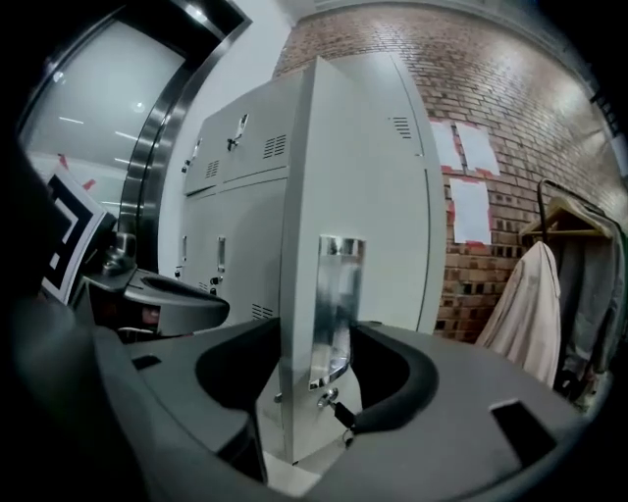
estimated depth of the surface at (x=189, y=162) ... 47.3 centimeters
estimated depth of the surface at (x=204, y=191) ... 44.9 centimeters
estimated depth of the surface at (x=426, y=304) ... 20.3 centimeters
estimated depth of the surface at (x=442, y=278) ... 20.2 centimeters
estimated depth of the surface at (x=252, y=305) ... 35.3 centimeters
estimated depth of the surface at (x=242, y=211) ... 36.6 centimeters
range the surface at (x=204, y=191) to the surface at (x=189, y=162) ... 21.9 centimeters
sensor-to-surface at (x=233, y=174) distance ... 39.3 centimeters
